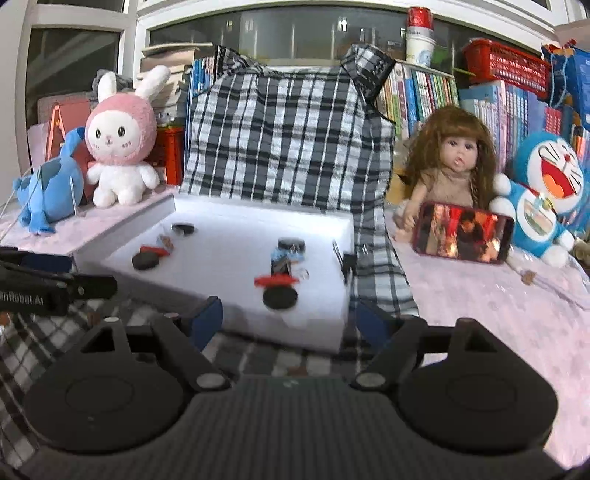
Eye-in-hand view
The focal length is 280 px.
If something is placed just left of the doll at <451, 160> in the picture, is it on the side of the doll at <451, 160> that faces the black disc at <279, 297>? yes
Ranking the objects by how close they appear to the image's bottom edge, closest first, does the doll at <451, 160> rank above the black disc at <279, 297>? no
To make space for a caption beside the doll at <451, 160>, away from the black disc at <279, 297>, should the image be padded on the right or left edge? right
